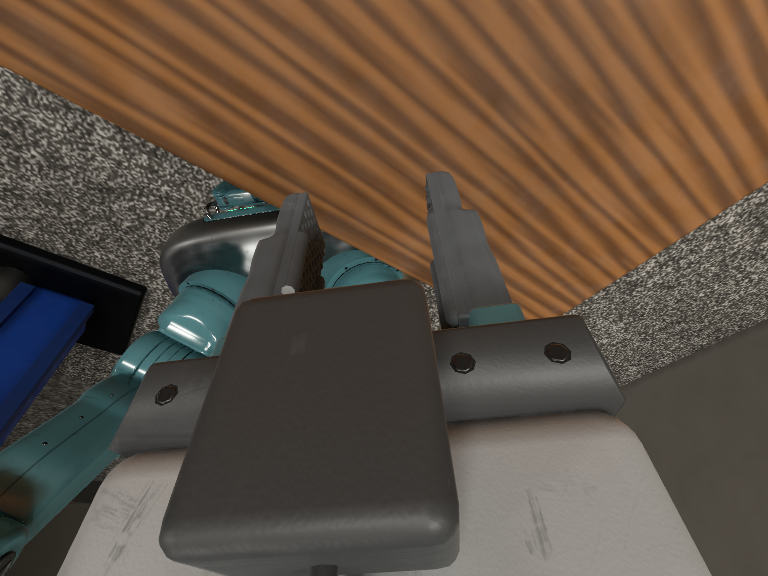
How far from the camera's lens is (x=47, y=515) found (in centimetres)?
36.6

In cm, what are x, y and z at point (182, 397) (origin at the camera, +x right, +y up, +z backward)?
(-4.1, -2.2, -7.3)

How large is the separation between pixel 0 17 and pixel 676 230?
75.2 cm

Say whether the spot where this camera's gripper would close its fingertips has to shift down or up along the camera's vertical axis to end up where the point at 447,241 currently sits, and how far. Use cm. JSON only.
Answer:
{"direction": "down", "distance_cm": 1.9}

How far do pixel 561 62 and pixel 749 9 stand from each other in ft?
0.513

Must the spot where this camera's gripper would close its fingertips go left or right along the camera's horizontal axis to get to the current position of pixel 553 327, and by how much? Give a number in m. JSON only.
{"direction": "right", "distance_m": 0.039}

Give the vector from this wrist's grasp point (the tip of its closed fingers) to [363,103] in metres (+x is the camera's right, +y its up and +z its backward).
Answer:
(-0.015, 0.151, -0.204)

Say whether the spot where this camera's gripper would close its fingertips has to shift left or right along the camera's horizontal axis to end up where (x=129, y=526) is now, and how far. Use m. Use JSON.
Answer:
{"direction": "left", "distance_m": 0.035}

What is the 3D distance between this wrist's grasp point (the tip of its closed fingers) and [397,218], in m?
0.306

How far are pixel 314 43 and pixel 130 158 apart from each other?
1283mm

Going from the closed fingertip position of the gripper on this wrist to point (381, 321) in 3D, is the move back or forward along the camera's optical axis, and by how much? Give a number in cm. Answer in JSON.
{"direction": "back", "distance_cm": 10.4}

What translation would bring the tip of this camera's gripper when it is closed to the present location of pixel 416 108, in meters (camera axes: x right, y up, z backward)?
(0.038, 0.149, -0.208)

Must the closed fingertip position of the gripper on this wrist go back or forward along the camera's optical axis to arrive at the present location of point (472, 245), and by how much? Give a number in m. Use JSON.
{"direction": "back", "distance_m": 0.047}

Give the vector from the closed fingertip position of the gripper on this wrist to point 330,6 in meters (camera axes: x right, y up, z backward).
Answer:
(-0.040, 0.205, -0.149)

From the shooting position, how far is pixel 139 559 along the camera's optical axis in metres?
0.053

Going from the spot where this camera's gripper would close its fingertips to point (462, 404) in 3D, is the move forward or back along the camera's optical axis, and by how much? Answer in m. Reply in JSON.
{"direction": "back", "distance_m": 0.091}

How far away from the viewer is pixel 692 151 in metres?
0.402

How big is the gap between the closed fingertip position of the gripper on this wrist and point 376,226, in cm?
31.1

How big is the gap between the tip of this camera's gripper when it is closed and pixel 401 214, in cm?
30.3

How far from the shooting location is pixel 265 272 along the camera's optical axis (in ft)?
0.371
